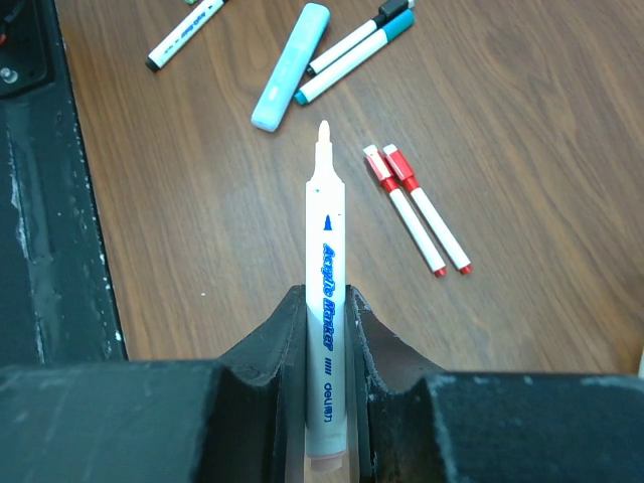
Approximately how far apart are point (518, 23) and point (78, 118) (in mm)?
394

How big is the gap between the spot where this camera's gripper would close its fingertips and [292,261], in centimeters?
15.5

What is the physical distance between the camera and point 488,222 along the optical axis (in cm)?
29.0

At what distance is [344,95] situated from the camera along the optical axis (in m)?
0.330

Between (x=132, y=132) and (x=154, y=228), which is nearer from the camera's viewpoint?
(x=154, y=228)

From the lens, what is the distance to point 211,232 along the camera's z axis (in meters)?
0.315

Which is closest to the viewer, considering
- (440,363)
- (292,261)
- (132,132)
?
(440,363)

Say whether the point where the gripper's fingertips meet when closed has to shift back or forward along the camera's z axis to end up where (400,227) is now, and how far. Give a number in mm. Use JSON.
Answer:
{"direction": "forward", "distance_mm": 148}

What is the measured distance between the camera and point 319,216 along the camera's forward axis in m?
0.122

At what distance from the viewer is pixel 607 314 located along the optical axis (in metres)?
0.266

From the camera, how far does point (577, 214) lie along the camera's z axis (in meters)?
0.284

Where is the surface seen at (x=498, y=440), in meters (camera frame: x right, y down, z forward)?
(0.013, 0.015, 0.031)

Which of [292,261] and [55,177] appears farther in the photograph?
[55,177]

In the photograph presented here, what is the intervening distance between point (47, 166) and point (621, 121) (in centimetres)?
47.2

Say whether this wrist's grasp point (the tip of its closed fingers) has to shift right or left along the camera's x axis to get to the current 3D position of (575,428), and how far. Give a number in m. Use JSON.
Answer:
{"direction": "right", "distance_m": 0.021}

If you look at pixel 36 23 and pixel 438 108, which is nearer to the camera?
pixel 438 108

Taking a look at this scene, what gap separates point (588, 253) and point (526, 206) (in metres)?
0.052

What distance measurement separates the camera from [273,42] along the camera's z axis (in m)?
0.351

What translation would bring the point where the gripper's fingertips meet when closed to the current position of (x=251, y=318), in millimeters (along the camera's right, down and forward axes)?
(-57, 35, 146)

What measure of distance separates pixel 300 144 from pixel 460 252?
15.2 cm

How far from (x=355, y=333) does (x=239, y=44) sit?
0.340 meters

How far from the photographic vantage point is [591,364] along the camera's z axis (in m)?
0.260

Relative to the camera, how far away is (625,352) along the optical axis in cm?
25.9

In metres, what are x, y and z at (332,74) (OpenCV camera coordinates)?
(0.002, -0.143, 0.327)

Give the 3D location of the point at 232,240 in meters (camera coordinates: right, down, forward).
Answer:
(-0.076, -0.005, 0.311)

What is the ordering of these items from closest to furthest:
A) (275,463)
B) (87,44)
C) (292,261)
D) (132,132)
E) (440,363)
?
1. (275,463)
2. (440,363)
3. (292,261)
4. (132,132)
5. (87,44)

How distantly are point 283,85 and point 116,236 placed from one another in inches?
7.30
